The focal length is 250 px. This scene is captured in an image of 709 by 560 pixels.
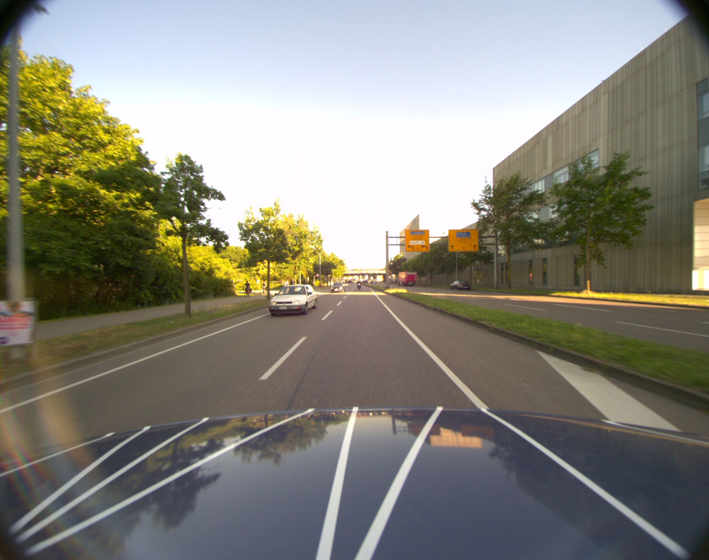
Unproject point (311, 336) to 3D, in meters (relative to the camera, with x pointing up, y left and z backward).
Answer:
(-1.63, 1.35, -7.60)

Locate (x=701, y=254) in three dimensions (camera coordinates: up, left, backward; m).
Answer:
(2.17, -26.43, -19.05)

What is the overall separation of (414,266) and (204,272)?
54428mm

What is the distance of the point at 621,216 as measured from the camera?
787 inches

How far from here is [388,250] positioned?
33076 millimetres

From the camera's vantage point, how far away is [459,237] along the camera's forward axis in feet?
108

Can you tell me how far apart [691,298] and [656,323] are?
44.5ft

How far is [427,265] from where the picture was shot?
195 ft

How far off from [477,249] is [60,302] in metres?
38.7

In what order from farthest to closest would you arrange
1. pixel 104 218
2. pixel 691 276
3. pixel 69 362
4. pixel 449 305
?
pixel 691 276, pixel 104 218, pixel 449 305, pixel 69 362

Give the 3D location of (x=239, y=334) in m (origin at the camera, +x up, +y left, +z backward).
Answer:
(-1.70, 3.80, -8.13)

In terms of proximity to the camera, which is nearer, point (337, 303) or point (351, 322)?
point (351, 322)

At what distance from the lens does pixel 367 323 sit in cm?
952

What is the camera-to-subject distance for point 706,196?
18.3 metres

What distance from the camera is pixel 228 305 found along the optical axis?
1731 centimetres

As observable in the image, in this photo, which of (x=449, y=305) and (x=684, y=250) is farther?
(x=684, y=250)

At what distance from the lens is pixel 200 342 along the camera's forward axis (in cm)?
723

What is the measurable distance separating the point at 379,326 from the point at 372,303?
27.5 ft

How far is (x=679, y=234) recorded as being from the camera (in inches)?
780

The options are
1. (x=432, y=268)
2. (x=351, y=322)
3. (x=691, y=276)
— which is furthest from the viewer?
(x=432, y=268)

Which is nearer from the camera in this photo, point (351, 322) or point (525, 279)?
point (351, 322)

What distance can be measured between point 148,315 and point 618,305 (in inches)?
1069

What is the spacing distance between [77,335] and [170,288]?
12.9 meters
